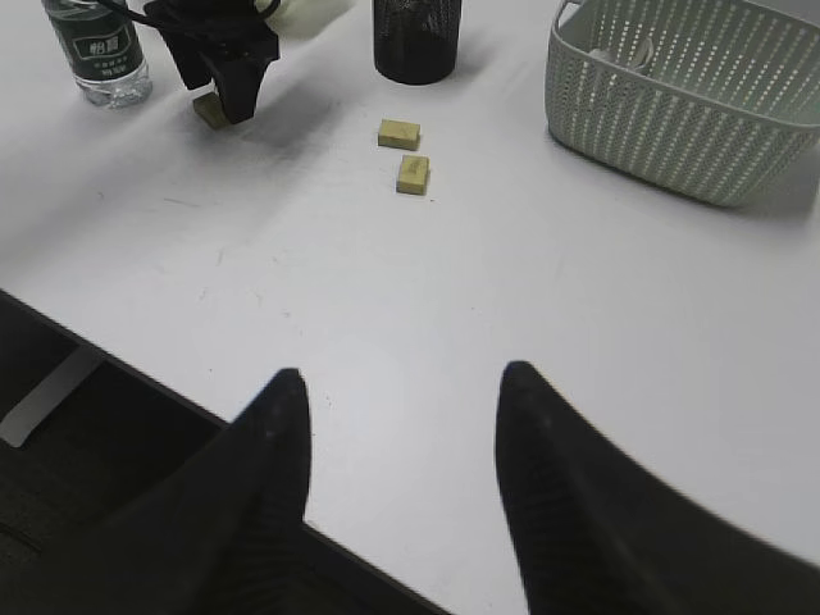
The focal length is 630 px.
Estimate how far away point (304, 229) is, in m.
0.453
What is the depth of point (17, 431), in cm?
116.0
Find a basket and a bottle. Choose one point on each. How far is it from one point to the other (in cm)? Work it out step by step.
Basket: at (707, 118), depth ≈ 42.0 cm
Bottle: at (98, 39), depth ≈ 48.3 cm
Offset across the image ≈ 44.2 cm
Depth offset = 48.3 - 42.0 = 6.3 cm
Distance = sqrt(offset across the image^2 + depth offset^2) = sqrt(44.2^2 + 6.3^2) = 44.6 cm
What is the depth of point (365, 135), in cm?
52.0
